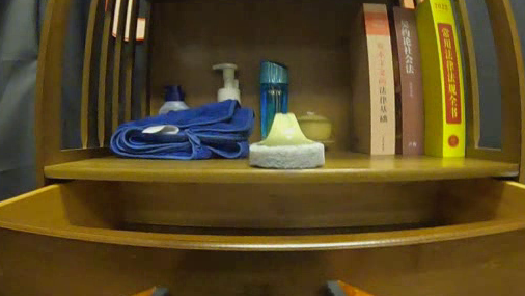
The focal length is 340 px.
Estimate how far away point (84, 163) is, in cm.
40.0
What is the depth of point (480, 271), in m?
0.152
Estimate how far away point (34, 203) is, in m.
0.304
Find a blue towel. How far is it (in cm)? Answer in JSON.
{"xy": [215, 125], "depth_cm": 46.1}
